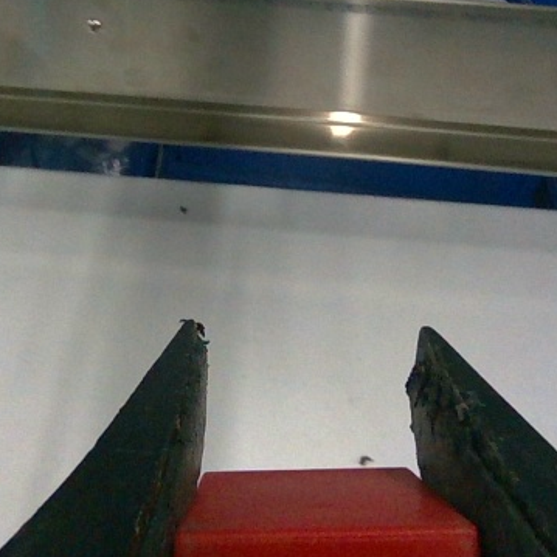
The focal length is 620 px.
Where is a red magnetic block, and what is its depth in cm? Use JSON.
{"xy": [373, 515], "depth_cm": 7.4}
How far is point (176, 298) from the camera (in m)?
0.384
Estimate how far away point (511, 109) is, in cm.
31.7
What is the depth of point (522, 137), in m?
0.328
